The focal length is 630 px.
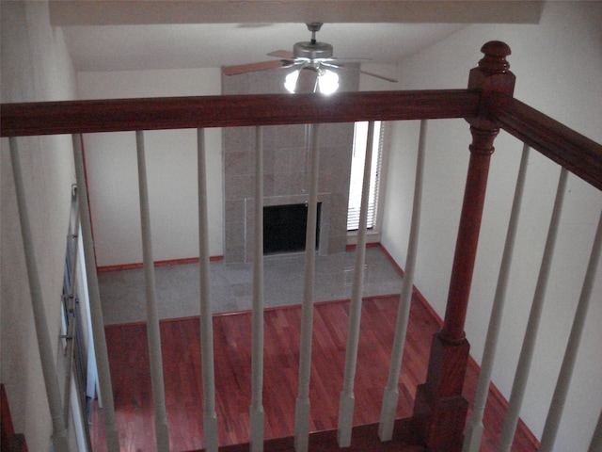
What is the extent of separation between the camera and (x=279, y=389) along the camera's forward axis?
16.2ft

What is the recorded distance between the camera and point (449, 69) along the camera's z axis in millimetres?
5395

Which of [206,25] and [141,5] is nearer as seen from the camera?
[141,5]

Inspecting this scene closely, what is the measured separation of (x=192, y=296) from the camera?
20.2 feet

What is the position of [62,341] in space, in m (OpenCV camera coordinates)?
(-1.18, 0.57, 3.12)

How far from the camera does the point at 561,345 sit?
4105mm

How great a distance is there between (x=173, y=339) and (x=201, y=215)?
14.6 ft

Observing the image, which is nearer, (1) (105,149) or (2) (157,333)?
(2) (157,333)

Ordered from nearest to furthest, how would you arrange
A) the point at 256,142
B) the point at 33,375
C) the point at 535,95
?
the point at 256,142 → the point at 33,375 → the point at 535,95

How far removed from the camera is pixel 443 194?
567cm

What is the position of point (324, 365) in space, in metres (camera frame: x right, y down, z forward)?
(0.19, 1.17, 5.25)

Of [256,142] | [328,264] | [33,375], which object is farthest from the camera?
[328,264]

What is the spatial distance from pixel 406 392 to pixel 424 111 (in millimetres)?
3951

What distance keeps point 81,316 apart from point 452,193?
10.5 feet

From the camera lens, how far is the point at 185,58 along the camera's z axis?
5520 millimetres

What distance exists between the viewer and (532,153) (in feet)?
13.9

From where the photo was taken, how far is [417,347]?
18.1 ft

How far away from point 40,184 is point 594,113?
3069mm

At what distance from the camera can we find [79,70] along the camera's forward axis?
5.60 metres

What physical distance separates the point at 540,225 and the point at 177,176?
3.55m

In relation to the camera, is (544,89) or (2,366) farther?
(544,89)

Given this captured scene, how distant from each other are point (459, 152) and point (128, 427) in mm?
3412

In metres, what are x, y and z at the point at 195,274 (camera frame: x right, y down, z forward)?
(-1.10, 0.50, 6.53)
